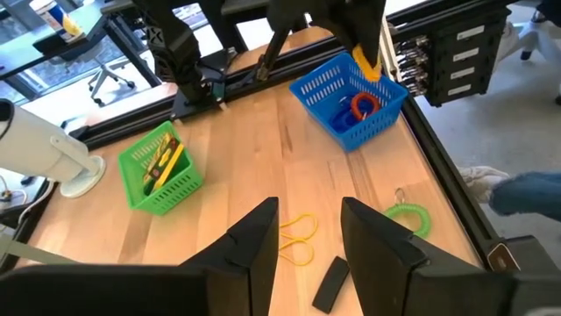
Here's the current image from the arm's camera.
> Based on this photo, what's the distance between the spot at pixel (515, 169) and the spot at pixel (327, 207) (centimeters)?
112.8 cm
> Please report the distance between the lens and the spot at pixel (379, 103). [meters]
0.431 m
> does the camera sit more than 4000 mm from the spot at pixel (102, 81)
No
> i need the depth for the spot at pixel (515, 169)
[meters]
1.107 m
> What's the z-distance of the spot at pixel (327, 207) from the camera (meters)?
0.376 m
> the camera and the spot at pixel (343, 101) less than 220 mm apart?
No
